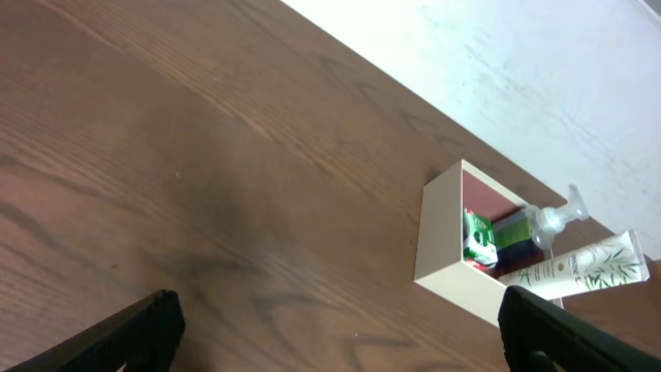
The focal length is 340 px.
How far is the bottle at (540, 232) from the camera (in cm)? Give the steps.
True size ≈ 7.3 cm
Endpoints: (526, 205), (549, 248)
Size in the image = sqrt((549 - 526)^2 + (248 - 205)^2) = 49 px
Depth = focal length * true size / size in the image = 340 * 7.3 / 49 = 50.7 cm
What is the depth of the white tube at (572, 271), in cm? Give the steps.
True size ≈ 5.2 cm
Endpoints: (566, 253), (580, 293)
Size in the image = sqrt((580 - 566)^2 + (293 - 253)^2) = 42 px
Depth = focal length * true size / size in the image = 340 * 5.2 / 42 = 42.1 cm
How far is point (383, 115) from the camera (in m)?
0.65
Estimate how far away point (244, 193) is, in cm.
41.5
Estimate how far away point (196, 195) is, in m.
0.38
